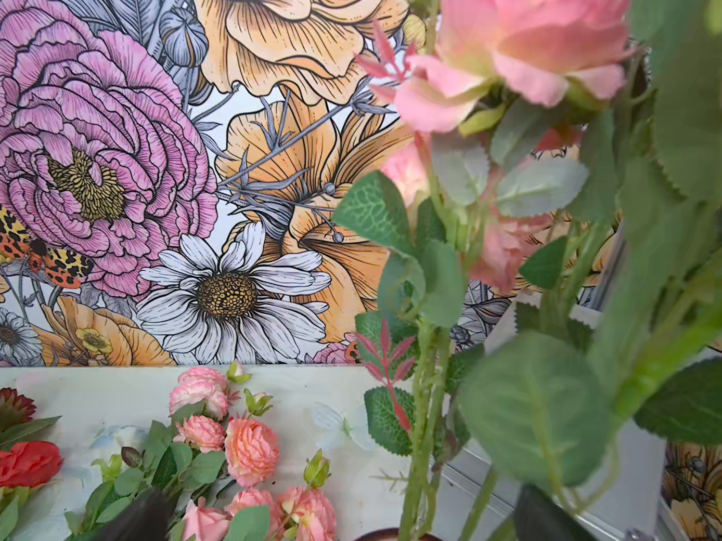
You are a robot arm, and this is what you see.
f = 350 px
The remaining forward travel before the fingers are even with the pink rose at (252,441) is 23.3 centimeters.
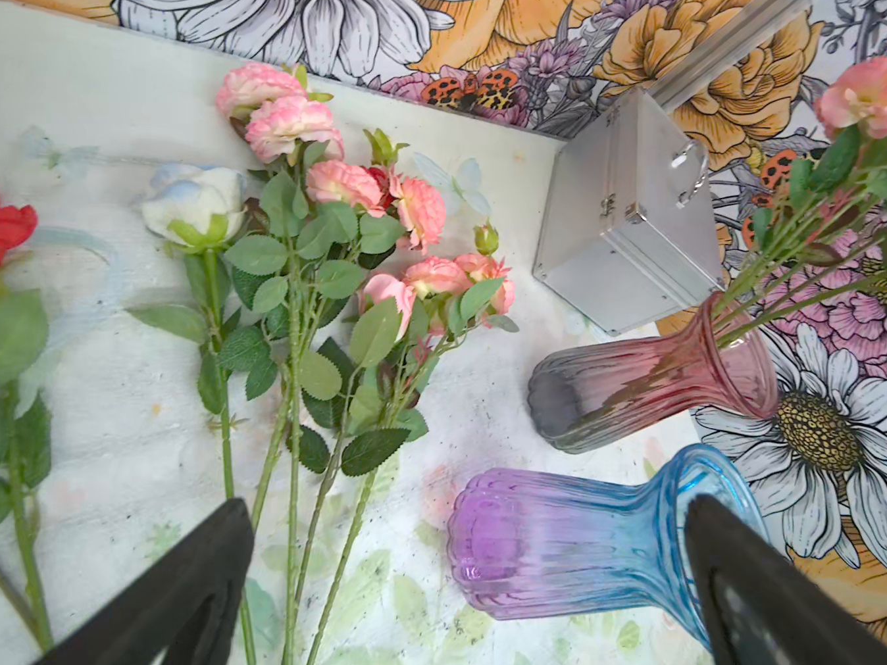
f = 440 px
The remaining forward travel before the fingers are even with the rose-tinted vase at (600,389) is 27.6 centimeters.
